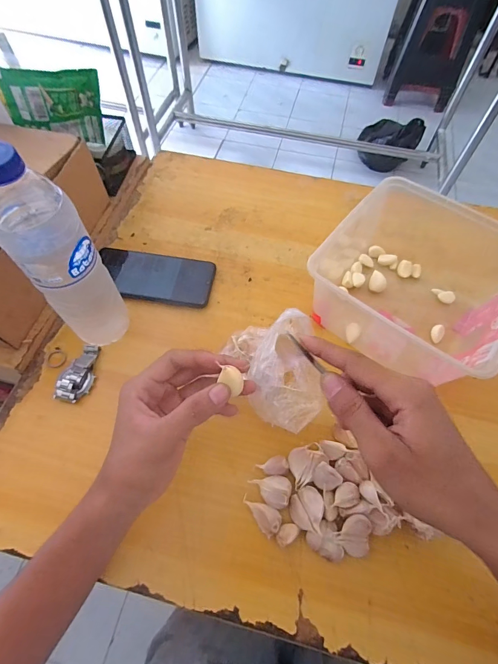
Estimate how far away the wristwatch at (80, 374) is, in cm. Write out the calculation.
Edges: (93, 346), (65, 402)
Actual size across the line of sight ≈ 7.1 cm
Size in pixels = √((93 − 65)² + (402 − 346)²) = 63 px
Focal length ≈ 340 px
Depth = focal length × actual size / size in pixels = 340 × 7.1 / 63 = 38.3 cm
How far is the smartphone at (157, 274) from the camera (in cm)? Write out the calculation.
Edges: (102, 262), (214, 278)
Actual size across the line of sight ≈ 15.0 cm
Size in pixels = √((214 − 102)² + (278 − 262)²) = 113 px
Depth = focal length × actual size / size in pixels = 340 × 15.0 / 113 = 45.1 cm
